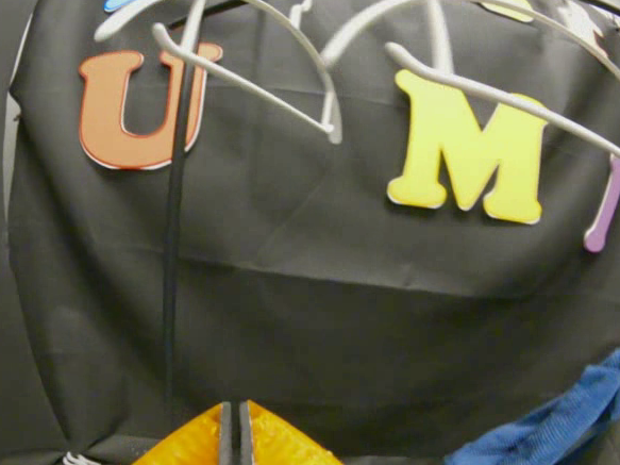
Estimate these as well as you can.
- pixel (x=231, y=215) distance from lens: 561 millimetres.
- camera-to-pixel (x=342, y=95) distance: 547 millimetres.
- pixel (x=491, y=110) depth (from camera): 541 millimetres.
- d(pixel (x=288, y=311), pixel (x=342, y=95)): 443 millimetres.
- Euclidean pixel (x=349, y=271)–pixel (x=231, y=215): 230 millimetres.
